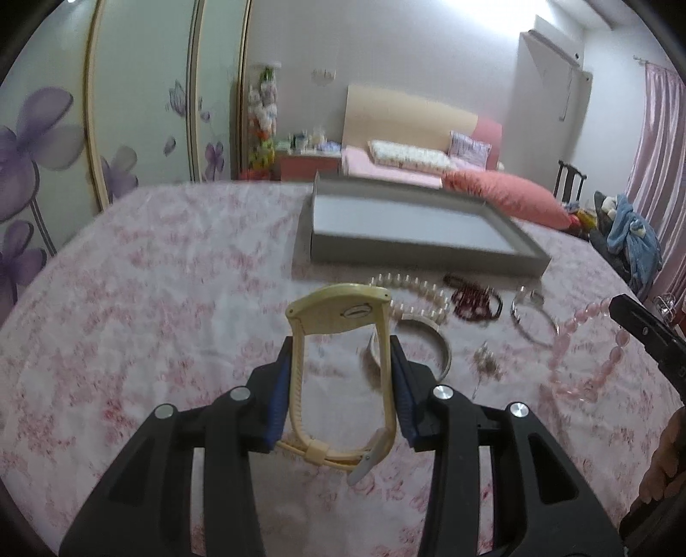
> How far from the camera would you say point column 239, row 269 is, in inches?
9.6 in.
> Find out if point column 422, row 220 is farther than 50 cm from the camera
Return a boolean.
False
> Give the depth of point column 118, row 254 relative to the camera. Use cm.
23.7 cm.
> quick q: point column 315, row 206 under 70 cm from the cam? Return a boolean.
True
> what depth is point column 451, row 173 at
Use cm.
143.2 cm.
